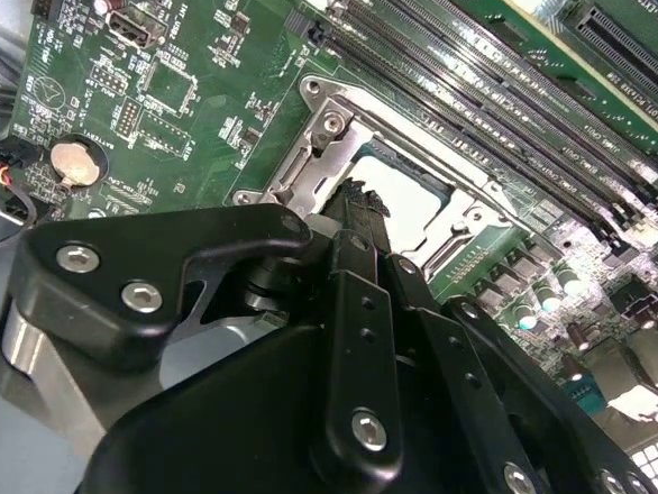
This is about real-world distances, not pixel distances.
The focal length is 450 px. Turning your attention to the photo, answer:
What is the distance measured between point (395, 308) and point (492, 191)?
0.092m

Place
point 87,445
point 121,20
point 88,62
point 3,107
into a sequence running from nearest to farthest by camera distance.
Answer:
1. point 87,445
2. point 121,20
3. point 88,62
4. point 3,107

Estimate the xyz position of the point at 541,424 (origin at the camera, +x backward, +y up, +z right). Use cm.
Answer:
(-9.3, -3.7, 4.4)

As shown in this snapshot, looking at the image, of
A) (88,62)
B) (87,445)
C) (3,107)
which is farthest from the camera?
(3,107)

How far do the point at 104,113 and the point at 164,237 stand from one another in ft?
0.381

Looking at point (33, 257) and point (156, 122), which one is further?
point (156, 122)

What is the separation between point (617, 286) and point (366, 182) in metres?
0.127

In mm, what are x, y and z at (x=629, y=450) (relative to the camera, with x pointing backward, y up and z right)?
(-211, -96, 141)

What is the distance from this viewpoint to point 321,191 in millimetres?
176

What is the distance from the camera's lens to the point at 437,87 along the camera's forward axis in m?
0.155

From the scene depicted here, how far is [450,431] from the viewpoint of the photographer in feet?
0.244

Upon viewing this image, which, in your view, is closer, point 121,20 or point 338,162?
point 121,20

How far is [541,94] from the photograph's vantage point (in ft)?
0.506

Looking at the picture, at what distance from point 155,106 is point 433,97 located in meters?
0.105

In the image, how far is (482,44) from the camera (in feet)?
0.478

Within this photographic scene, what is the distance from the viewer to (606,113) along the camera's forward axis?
0.143m

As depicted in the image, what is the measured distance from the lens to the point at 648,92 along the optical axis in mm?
146

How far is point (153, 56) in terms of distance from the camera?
15.8 cm

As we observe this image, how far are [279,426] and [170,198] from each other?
148 millimetres

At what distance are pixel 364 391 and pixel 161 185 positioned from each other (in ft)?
0.490

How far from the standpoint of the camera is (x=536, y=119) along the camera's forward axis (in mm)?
160

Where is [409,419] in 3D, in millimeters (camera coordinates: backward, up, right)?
(-78, -30, 14)

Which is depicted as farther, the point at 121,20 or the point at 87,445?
the point at 121,20
